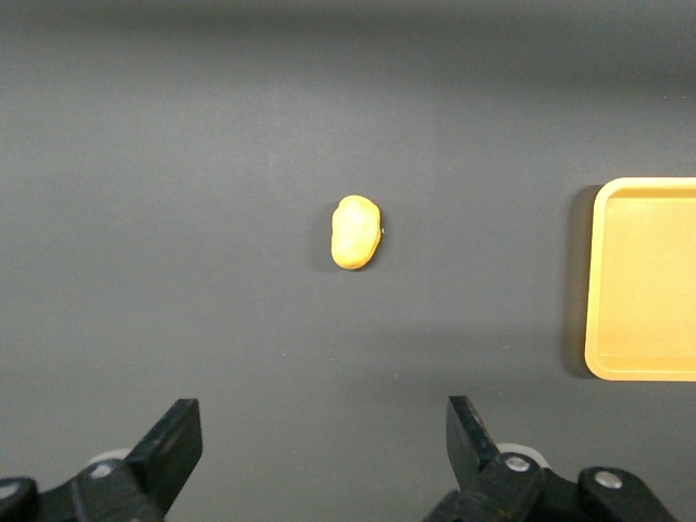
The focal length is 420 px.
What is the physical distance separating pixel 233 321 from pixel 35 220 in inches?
12.18

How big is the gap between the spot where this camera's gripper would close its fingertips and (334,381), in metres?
0.43

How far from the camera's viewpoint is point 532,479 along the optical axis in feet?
0.33

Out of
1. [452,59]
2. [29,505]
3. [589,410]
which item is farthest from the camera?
[589,410]

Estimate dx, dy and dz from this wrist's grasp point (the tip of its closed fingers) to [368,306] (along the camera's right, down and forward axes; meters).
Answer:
(0.033, -0.007, 0.413)

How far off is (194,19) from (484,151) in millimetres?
420

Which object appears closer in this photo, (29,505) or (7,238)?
(29,505)

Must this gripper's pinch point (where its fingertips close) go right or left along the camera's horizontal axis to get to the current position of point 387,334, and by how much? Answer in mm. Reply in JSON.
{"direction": "right", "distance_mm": 60}

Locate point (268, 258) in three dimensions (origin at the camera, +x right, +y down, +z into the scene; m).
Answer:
(-0.114, -0.010, 0.575)

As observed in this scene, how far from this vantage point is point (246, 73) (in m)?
0.55

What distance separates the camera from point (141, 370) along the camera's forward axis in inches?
23.45

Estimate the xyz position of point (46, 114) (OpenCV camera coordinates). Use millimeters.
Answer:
(-414, -205, 567)

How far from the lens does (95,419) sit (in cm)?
60.5

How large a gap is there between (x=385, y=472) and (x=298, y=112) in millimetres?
513

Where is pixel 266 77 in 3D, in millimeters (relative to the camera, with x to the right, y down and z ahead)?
(-111, -248, 553)

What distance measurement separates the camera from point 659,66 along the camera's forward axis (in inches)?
21.10

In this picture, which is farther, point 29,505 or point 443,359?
point 443,359

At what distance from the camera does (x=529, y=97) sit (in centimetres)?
54.5

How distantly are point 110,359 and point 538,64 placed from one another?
708 millimetres

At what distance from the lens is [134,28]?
1.815 ft

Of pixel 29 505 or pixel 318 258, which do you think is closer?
pixel 29 505

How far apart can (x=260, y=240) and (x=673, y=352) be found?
0.58 m

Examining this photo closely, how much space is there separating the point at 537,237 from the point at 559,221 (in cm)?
3.5

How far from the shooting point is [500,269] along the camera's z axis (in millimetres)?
566

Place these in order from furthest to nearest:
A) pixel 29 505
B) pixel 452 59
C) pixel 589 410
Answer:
pixel 589 410 > pixel 452 59 > pixel 29 505

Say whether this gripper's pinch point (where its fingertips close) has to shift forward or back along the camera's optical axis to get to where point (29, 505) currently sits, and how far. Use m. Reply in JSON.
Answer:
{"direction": "back", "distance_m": 0.068}

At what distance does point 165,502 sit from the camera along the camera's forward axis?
121 mm
